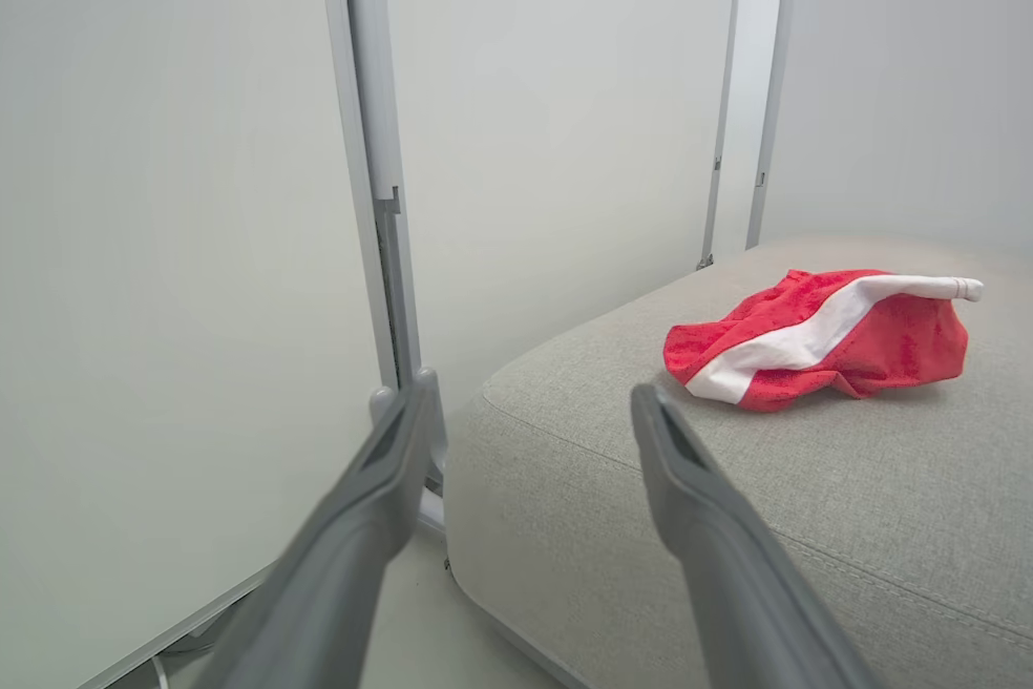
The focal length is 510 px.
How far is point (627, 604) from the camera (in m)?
0.383
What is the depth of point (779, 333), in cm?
40.1
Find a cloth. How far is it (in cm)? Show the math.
Pixel: (856, 332)
Endpoints: (665, 358), (956, 315)
Apparent span = sqrt((956 - 665)**2 + (358 - 315)**2) = 294 px
Actual span ~ 22.2 cm
Depth = focal length * actual span / apparent span = 510 * 22.2 / 294 = 38.5 cm
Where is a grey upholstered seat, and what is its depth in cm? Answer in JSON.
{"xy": [963, 502], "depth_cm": 30.6}
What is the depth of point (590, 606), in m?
0.411
